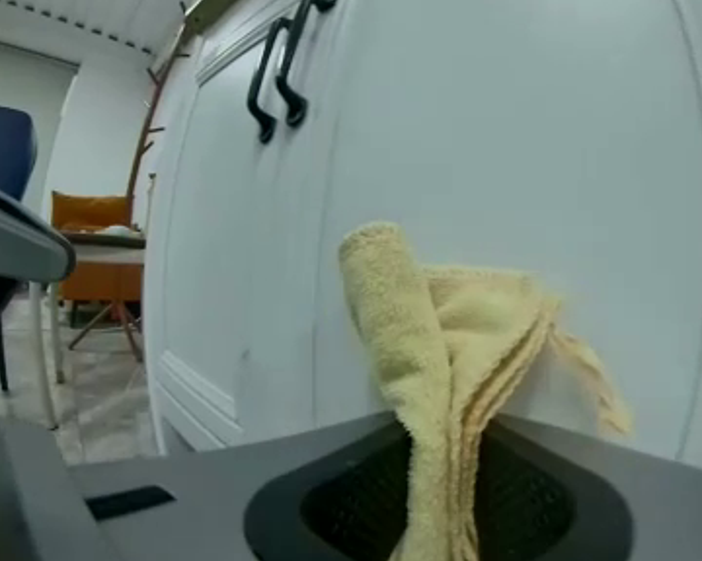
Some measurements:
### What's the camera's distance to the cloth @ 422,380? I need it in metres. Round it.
0.09

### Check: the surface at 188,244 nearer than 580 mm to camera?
yes

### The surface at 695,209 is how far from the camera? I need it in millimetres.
54

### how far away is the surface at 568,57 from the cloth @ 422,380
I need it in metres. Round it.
0.15

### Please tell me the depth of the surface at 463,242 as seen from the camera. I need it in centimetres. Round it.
12

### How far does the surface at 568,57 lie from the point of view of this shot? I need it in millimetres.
83

